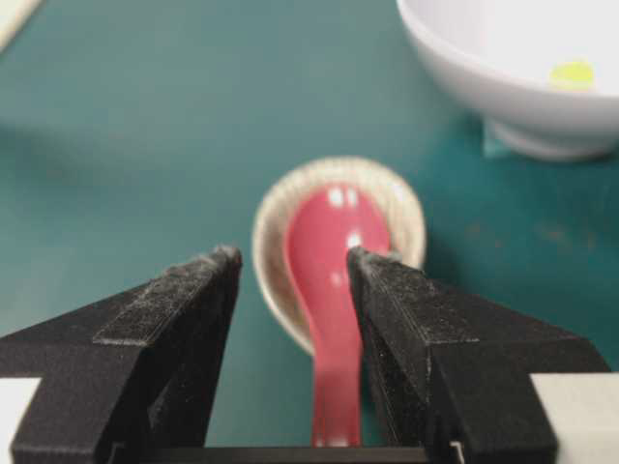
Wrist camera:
The real-world distance between the bowl @ (464,69) and the spot at (493,225) is approximately three inches.
The spoon @ (333,241) has a depth from the camera of nine inches.
The estimated depth of the bowl @ (464,69) from the camera is nine inches.
From where the picture was taken, the spot at (34,405) is about three inches away.
